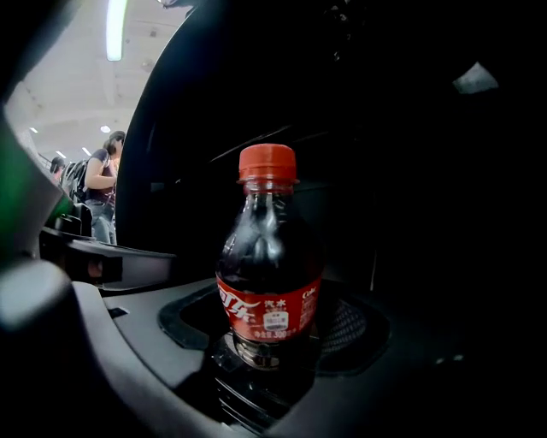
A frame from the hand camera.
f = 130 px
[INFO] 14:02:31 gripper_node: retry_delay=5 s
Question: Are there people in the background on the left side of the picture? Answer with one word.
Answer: Yes

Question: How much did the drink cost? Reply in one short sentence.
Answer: The photo doesn't show what the drink cost.

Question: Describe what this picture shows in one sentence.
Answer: A bottle of dark soda with a red cap and red label stands on a grey and black surface in a dark space, with people visible in a bright room to the left.

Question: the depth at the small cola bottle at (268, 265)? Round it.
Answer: approximately 0.05 m

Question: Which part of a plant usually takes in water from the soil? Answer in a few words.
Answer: The roots

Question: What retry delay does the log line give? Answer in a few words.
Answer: 5 seconds

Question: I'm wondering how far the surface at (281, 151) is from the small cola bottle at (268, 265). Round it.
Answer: approximately 0.05 m

